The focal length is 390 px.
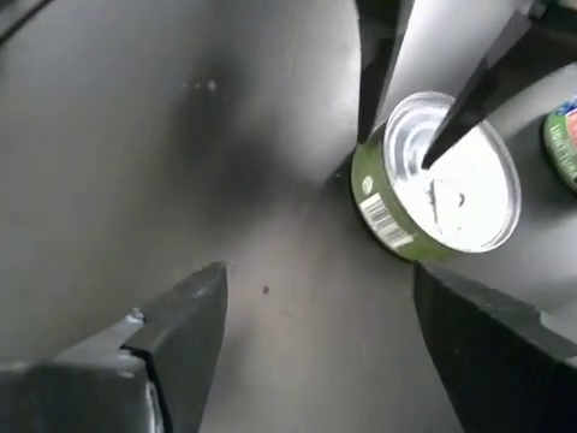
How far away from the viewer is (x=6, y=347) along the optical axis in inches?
5.09

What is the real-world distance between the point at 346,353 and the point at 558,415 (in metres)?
0.125

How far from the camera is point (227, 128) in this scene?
0.192 m

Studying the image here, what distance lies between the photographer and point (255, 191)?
18.6 cm

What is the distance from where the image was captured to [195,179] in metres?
0.176

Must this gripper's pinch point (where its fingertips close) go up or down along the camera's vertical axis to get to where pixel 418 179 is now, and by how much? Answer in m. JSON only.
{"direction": "up", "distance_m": 0.035}

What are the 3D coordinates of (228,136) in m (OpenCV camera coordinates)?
(-0.029, -0.039, 0.190)

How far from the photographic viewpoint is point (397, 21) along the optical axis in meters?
0.143

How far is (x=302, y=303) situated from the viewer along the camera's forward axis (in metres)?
0.178

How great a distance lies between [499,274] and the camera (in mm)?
233

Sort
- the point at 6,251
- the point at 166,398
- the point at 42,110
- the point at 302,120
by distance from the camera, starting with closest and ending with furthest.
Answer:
the point at 166,398 → the point at 6,251 → the point at 42,110 → the point at 302,120

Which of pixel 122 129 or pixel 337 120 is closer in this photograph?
pixel 122 129

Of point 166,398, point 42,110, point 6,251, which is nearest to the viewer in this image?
point 166,398

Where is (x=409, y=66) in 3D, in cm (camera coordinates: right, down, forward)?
(8.1, -10.0, 26.3)

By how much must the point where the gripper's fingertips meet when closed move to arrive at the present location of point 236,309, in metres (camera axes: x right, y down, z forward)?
(-0.029, 0.021, 0.056)

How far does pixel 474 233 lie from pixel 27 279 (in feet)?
0.622

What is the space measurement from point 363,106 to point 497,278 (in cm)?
13.6

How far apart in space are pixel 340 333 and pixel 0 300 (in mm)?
136

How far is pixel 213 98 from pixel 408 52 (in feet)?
0.491

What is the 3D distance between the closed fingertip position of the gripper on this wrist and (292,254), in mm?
74

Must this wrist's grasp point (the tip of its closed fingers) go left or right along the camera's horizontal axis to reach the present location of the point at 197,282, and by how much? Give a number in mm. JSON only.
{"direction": "left", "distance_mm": 28}

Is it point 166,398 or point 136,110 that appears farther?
point 136,110

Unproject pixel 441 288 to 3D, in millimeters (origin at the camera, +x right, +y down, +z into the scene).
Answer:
(35, 16, 89)

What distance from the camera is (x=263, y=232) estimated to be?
0.595 feet

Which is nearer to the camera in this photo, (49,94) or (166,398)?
(166,398)

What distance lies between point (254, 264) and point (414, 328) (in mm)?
89

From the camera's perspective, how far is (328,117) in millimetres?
220
